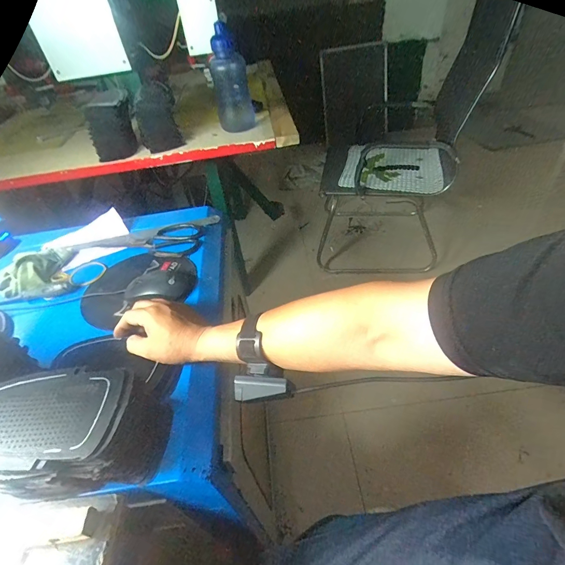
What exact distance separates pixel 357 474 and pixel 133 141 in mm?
1228

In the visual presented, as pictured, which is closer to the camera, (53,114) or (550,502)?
(550,502)

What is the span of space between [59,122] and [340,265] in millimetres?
1599

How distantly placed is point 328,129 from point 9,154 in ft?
5.768

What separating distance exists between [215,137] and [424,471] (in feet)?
3.991

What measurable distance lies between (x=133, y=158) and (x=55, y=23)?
0.447 m

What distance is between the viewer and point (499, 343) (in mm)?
236

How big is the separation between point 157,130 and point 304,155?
5.614 feet

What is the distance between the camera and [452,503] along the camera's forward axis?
40.9 centimetres

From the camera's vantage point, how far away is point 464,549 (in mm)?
360

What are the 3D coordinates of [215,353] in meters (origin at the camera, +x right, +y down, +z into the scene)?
(-0.085, 0.090, 0.427)

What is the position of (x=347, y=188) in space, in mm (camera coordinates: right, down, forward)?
(282, -409, 1480)

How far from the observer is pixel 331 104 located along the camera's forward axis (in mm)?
1975

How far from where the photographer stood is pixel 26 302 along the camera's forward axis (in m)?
0.600

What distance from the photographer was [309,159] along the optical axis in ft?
8.227

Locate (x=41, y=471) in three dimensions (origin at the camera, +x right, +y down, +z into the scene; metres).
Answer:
(-0.218, 0.171, 0.307)

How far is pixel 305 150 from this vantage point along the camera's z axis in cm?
251.0

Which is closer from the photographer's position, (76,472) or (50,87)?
(76,472)

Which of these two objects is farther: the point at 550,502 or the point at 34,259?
the point at 34,259

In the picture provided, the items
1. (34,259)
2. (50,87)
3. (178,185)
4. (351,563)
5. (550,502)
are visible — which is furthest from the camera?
(178,185)

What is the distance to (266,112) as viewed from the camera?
1161 millimetres

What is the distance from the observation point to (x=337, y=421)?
109.8 cm

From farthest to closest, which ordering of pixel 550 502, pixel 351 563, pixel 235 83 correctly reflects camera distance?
pixel 235 83
pixel 351 563
pixel 550 502
